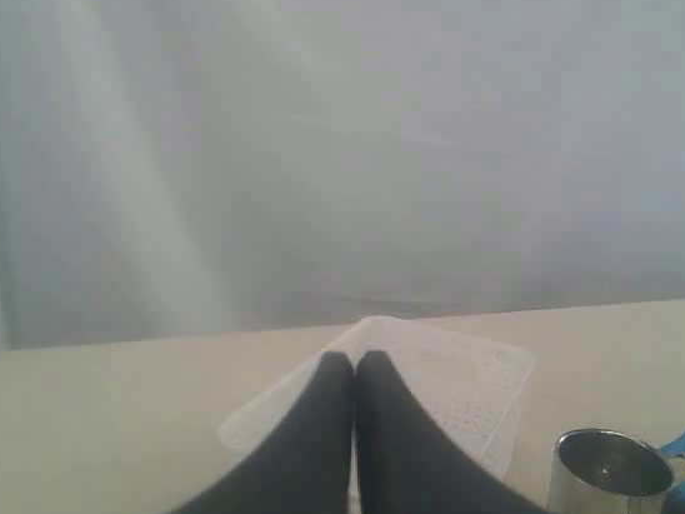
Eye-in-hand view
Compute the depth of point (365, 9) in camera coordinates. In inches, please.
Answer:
34.9 in
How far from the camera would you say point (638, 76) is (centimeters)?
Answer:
101.1 cm
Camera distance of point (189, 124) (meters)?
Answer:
0.877 m
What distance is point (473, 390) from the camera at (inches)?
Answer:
19.6 in
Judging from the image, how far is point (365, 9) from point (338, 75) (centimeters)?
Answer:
10.0 cm
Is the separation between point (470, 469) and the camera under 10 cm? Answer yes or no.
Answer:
Yes
